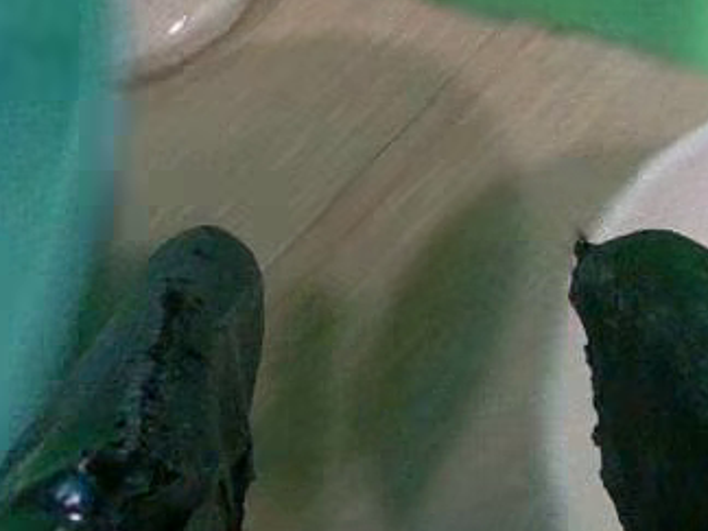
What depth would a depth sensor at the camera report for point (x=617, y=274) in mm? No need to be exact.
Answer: Approx. 87 millimetres.
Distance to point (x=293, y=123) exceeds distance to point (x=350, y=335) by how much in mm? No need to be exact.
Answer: Approx. 61 millimetres.
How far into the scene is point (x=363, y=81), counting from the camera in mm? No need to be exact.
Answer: Approx. 306 millimetres.
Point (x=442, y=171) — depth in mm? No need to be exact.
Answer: Approx. 271 millimetres.
